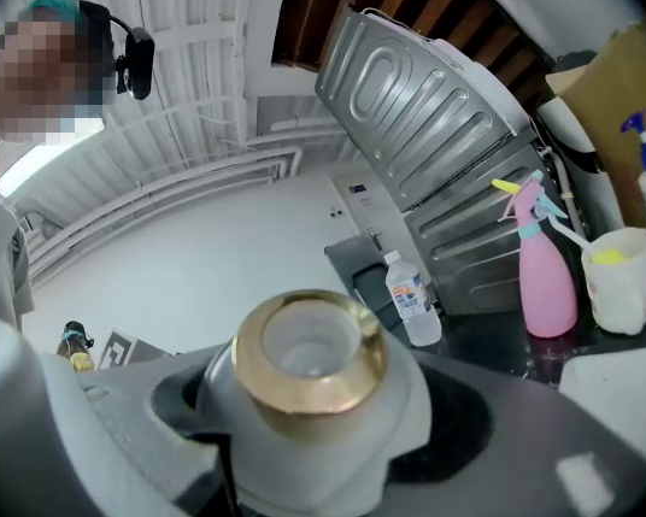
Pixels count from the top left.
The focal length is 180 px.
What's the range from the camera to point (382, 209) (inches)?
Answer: Roughly 106.5 in.
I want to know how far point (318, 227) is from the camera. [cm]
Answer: About 227.1 cm from the camera.
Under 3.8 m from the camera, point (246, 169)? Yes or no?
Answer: yes
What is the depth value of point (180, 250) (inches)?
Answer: Around 66.3 in.
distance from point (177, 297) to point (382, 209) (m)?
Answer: Somewhere around 2.925 m.
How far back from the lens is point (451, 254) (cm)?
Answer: Point (451, 254) sits about 58.5 cm away.
